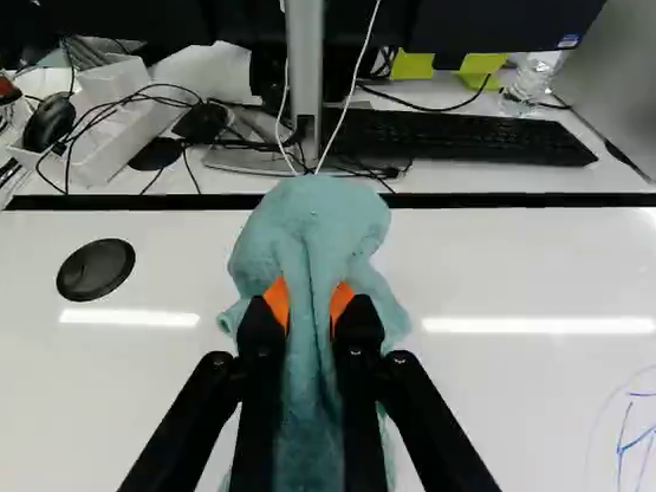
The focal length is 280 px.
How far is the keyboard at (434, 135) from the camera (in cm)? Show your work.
True size ≈ 40.4 cm
Endpoints: (338, 132), (580, 142)
Size in the image = √((580 − 338)² + (142 − 132)²) = 242 px
Distance from the camera = focal length × true size ÷ size in the image = 280 × 40.4 ÷ 242 = 46.7 cm
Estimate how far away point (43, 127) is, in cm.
42.3
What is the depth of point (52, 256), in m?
0.360
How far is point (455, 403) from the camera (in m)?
0.266
